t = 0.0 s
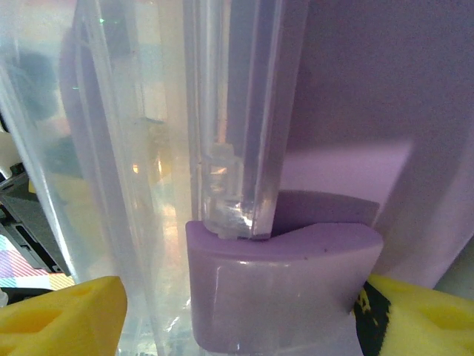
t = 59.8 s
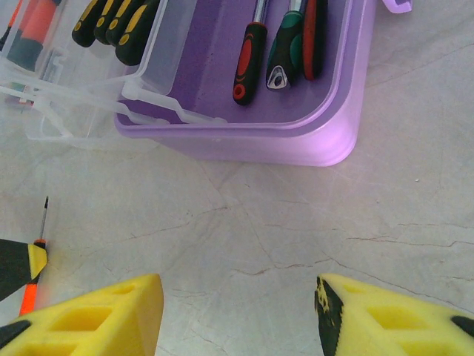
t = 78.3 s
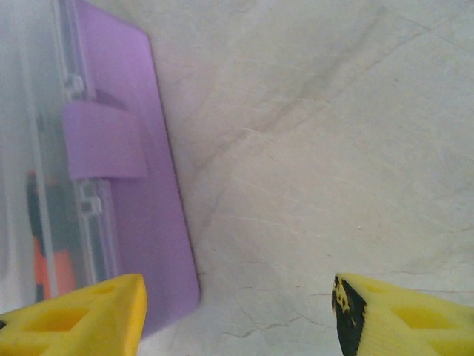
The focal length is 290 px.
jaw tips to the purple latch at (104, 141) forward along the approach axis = 0.11 metres
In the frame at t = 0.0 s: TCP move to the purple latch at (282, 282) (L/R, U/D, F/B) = right 0.01 metres; up 0.02 metres; back 0.02 metres
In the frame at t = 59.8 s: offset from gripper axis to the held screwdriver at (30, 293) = left 0.22 metres; down 0.17 metres
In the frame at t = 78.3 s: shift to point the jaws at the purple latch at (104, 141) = left 0.08 metres; up 0.01 metres
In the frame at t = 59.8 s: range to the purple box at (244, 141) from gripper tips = 0.08 metres
